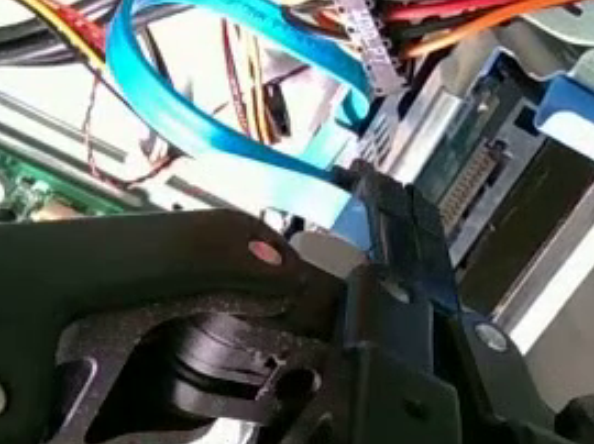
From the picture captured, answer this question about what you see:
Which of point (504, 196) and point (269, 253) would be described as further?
point (504, 196)

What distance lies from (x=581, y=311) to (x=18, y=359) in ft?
0.79

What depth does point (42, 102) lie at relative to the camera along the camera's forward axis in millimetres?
317

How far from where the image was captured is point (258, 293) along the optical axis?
113 mm

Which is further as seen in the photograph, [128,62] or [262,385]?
[128,62]

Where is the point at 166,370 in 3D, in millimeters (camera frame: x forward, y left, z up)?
(110, 16, -19)

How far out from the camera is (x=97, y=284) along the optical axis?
0.09 metres

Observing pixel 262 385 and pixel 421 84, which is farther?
pixel 421 84

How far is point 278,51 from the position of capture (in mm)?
300

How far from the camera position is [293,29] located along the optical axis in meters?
0.20

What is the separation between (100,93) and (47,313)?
242mm

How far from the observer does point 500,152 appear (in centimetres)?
16.4

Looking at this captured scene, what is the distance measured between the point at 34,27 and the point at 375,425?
0.21m

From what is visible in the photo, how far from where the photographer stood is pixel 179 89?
308 millimetres

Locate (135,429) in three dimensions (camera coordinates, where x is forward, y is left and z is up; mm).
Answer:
(109, 20, -26)

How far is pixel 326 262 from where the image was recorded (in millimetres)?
139

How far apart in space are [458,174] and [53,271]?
0.318 ft

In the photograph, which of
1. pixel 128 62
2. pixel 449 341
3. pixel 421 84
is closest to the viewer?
pixel 449 341

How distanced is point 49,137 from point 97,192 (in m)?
0.03

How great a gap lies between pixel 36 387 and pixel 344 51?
5.71 inches

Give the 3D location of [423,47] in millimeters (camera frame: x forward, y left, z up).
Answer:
(137, -20, 27)

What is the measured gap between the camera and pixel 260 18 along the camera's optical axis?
0.649 feet

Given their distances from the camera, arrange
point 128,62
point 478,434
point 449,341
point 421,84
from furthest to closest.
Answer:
point 421,84
point 128,62
point 449,341
point 478,434
